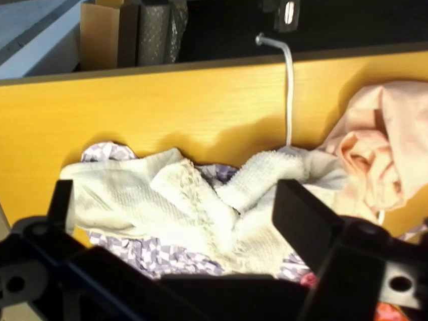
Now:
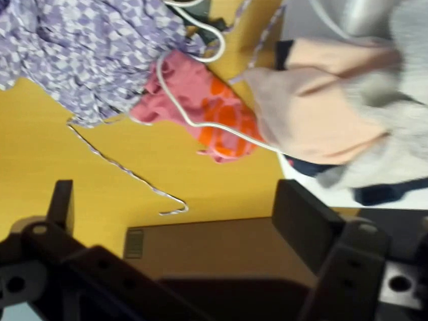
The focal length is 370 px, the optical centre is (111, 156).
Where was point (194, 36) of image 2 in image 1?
hidden
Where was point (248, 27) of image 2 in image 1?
hidden
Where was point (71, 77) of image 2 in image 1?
hidden
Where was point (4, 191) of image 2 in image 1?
out of view
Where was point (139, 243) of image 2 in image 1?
out of view
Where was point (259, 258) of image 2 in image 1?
out of view
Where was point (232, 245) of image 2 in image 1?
out of view
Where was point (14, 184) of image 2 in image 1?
out of view
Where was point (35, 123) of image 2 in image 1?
hidden
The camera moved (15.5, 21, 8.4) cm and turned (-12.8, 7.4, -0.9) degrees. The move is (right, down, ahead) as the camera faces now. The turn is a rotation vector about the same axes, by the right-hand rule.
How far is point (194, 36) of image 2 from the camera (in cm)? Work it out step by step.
Match in image 1: hidden, so can't triangulate
Depth ≈ 51.9 cm
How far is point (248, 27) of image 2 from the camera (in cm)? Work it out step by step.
Match in image 1: hidden, so can't triangulate
Depth ≈ 50.8 cm
